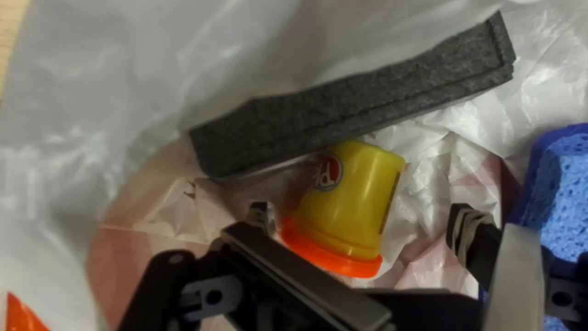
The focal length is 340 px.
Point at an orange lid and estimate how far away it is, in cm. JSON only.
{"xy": [343, 265], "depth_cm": 14.9}
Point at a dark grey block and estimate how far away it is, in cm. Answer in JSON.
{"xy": [280, 127], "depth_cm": 13.2}
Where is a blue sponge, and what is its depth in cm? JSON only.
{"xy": [550, 210], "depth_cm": 15.0}
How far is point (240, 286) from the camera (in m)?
0.111
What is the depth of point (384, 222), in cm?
16.0
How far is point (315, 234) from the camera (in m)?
0.152
